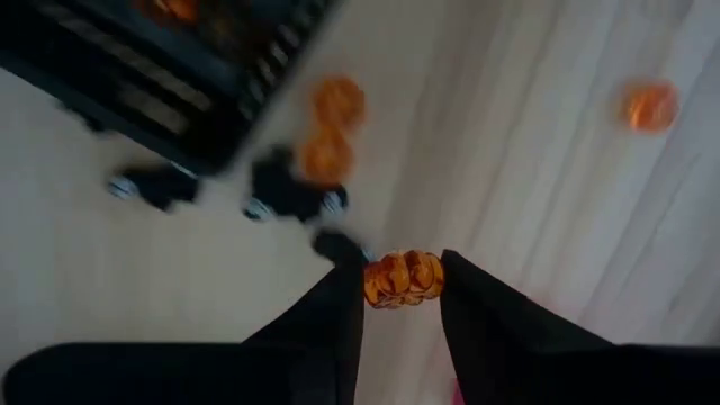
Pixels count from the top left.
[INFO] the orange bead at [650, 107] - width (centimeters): 2.6
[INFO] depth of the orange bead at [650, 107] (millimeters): 177
